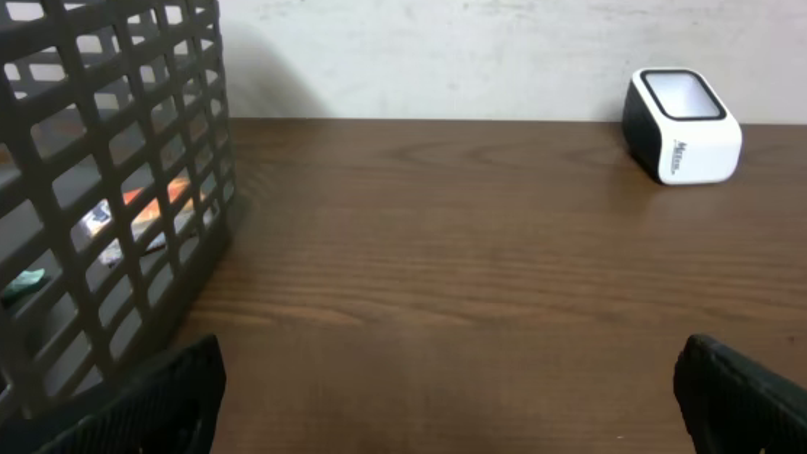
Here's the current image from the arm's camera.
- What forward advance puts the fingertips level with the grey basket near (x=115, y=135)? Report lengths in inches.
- 5.1 inches
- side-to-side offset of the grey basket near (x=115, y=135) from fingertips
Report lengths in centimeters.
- Left: 15.1 centimeters
